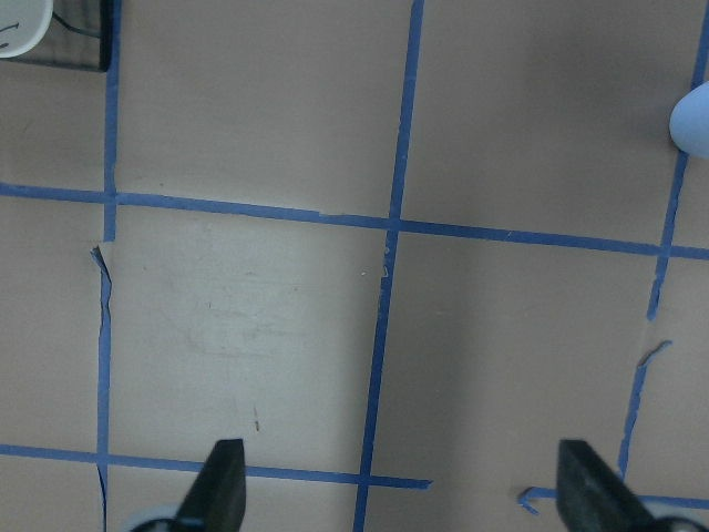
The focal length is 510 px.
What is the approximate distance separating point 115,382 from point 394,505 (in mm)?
281

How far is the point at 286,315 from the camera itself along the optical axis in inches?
17.86

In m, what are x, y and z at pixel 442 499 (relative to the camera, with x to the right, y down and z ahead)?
(0.080, 0.218, 0.485)

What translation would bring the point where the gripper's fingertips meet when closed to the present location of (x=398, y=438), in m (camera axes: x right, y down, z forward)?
(0.025, 0.100, 0.314)

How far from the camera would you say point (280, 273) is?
44.8 cm

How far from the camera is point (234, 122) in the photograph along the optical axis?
16.81 inches

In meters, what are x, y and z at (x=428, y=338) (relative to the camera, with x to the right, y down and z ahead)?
(0.063, 0.063, 0.460)

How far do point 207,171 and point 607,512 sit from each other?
391mm

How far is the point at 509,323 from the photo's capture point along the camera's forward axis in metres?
0.460

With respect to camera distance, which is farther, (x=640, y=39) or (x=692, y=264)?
(x=692, y=264)

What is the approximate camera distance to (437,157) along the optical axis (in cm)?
43.5

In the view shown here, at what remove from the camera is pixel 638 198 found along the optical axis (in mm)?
445

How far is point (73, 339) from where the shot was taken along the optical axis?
45.3cm

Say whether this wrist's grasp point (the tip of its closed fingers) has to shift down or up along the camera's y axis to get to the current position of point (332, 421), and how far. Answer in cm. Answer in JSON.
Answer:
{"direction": "down", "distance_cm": 8.3}

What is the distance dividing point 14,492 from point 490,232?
0.496 meters

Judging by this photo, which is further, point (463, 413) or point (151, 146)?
point (463, 413)

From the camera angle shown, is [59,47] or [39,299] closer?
[59,47]

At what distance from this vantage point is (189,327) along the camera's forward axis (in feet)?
1.488

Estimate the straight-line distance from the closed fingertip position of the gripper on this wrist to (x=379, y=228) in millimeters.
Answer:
298

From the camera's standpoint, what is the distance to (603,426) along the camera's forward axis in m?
0.477

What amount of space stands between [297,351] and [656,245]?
33.1 cm

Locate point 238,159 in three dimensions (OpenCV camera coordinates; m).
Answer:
(-0.100, -0.092, 0.432)

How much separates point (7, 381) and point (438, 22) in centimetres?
48.6

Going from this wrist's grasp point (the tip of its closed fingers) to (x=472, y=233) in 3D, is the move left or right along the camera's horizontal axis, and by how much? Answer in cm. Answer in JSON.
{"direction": "right", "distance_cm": 8.7}

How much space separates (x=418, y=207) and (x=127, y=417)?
32.1 centimetres
